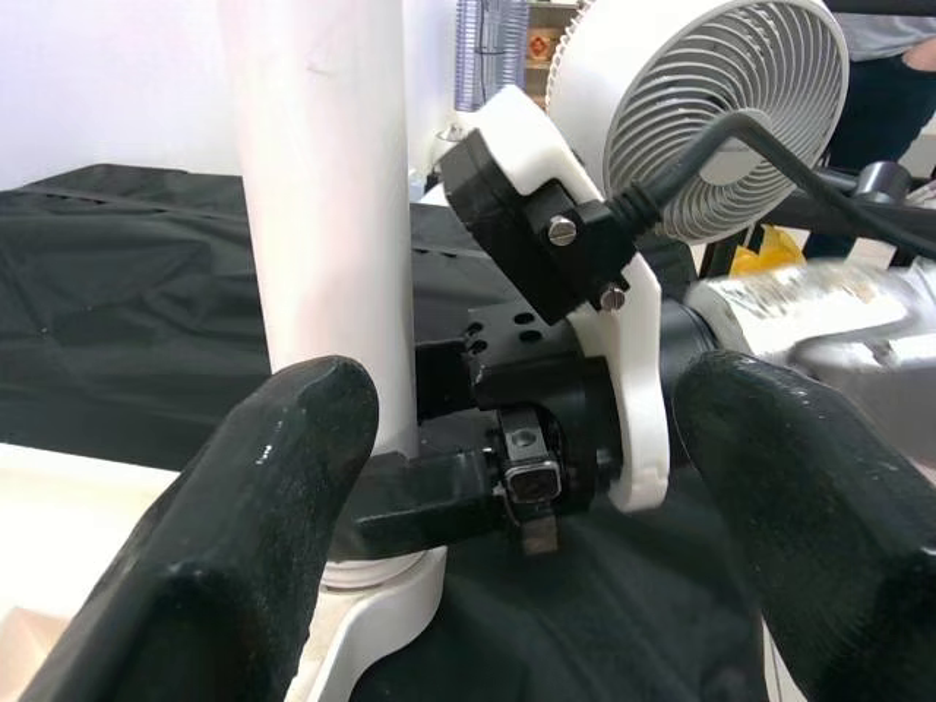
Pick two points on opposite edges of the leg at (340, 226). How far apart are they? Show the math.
Actual span ≈ 4.3 cm
Edge pixels: (250, 229), (410, 224)
Apparent span = √((410 - 250)² + (229 - 224)²) = 160 px
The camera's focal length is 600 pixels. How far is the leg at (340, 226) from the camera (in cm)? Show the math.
Distance from the camera = focal length × actual span / apparent span = 600 × 4.3 / 160 = 16.1 cm
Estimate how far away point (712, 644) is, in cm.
19.2
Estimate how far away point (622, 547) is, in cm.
22.0
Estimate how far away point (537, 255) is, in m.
0.134
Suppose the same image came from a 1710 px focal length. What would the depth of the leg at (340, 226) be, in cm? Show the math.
Distance from the camera = focal length × actual span / apparent span = 1710 × 4.3 / 160 = 46.0 cm
